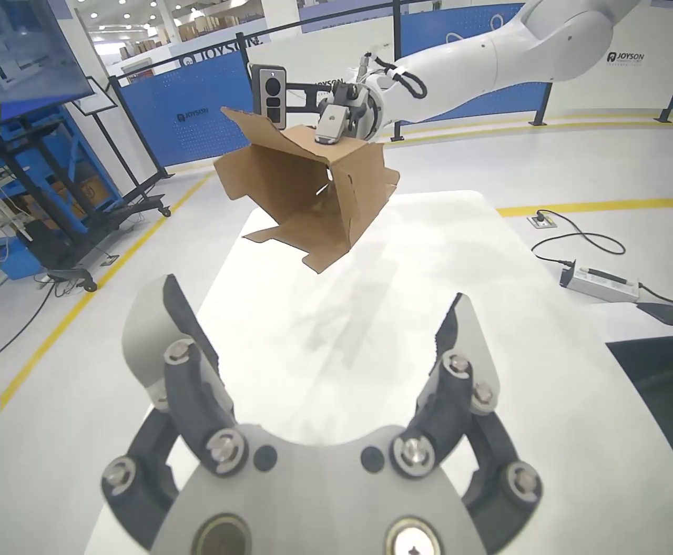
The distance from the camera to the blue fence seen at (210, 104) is 264cm.
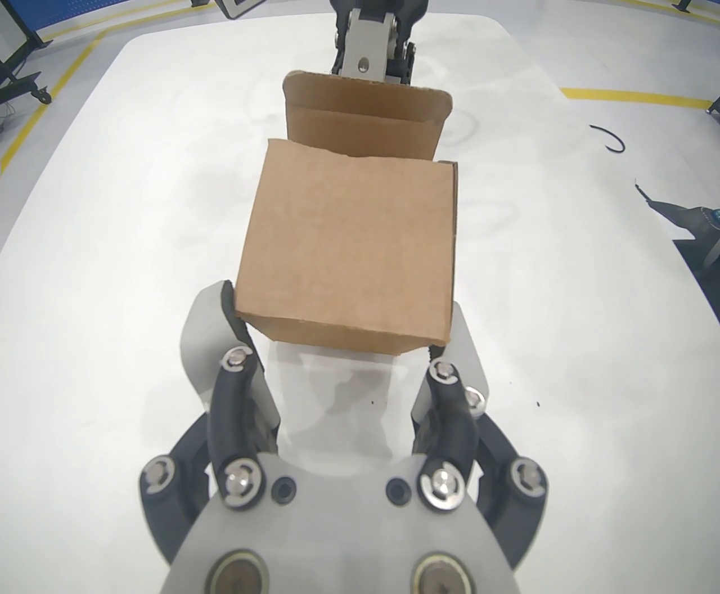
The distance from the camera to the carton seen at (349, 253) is 10cm.
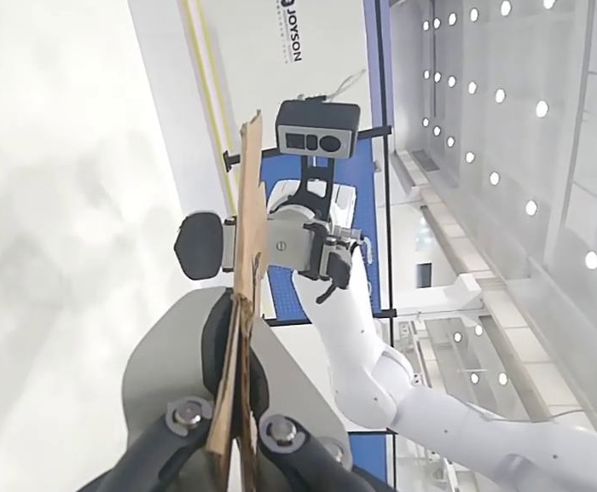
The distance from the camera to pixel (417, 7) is 698cm.
